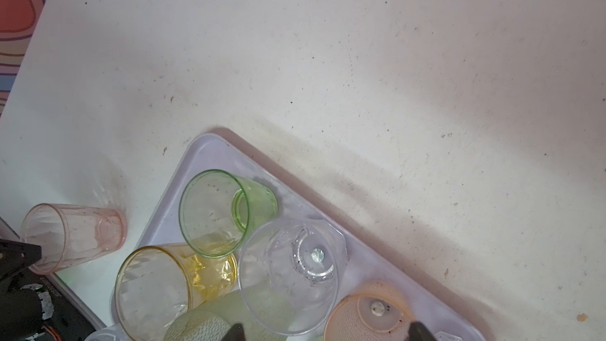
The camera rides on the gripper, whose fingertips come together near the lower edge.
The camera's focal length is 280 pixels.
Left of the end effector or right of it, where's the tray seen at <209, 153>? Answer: left
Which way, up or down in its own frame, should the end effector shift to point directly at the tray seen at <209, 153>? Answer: down
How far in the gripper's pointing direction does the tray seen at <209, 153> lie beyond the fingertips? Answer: approx. 258 millimetres
